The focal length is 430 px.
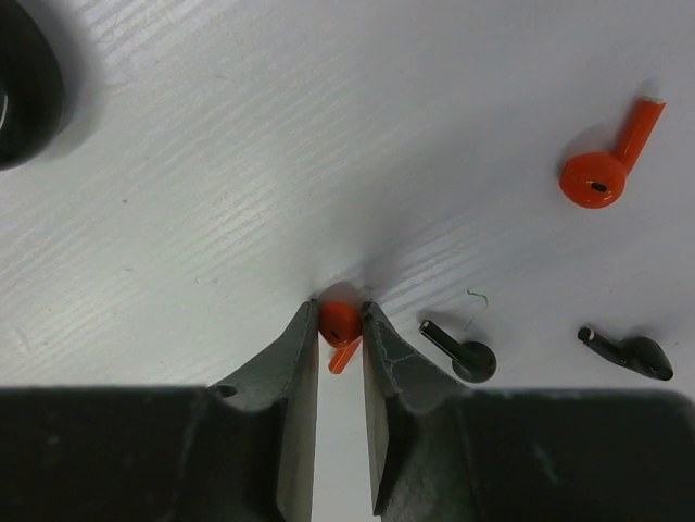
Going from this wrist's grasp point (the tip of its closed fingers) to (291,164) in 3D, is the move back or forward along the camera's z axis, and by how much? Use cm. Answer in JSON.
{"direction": "back", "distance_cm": 2.5}

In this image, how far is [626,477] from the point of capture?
0.03m

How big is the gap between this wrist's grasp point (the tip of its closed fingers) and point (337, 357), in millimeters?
20

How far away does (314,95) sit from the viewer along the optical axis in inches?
4.52

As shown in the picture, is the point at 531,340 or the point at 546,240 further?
the point at 531,340

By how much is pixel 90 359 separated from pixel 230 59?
127mm

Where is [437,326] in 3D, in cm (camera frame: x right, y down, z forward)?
(3.2, 2.3, 15.0)

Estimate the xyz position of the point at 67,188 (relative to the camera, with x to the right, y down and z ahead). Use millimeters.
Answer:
(-86, -23, 129)

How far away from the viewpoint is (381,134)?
12.0 cm

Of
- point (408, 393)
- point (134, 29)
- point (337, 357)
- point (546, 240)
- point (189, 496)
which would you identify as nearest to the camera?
point (189, 496)

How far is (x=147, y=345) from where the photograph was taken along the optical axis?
161 mm

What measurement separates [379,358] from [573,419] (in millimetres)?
63

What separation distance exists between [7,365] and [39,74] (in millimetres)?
124

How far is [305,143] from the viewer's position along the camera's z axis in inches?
4.78

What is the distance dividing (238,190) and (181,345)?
0.07 m

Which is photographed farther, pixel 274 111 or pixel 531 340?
pixel 531 340

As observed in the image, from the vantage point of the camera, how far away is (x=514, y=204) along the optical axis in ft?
0.43

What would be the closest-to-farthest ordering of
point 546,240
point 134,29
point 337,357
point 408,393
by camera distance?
point 408,393
point 134,29
point 546,240
point 337,357

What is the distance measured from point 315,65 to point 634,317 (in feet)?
0.46

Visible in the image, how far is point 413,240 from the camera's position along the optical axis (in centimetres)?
13.7

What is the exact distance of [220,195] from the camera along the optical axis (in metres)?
0.13

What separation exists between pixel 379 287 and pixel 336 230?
26 millimetres

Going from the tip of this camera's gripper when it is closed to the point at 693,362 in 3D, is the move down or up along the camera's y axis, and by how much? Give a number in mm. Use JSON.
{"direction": "down", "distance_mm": 22}

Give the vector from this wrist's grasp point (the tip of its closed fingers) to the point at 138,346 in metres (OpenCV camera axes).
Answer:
(-0.078, 0.015, 0.011)

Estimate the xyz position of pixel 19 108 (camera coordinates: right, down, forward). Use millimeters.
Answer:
(-80, -37, 102)

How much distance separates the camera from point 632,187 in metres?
0.13

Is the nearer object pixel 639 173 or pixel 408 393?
pixel 408 393
